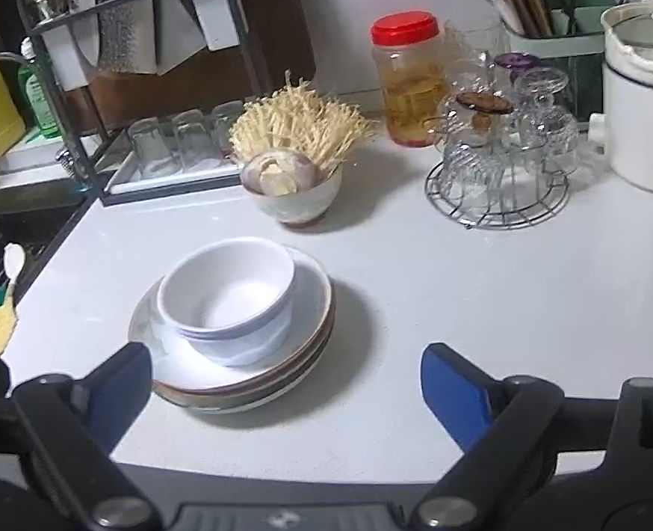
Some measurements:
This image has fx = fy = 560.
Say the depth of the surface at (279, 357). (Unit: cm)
44.1
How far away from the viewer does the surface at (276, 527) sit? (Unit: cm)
5.6
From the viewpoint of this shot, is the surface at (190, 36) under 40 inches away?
yes
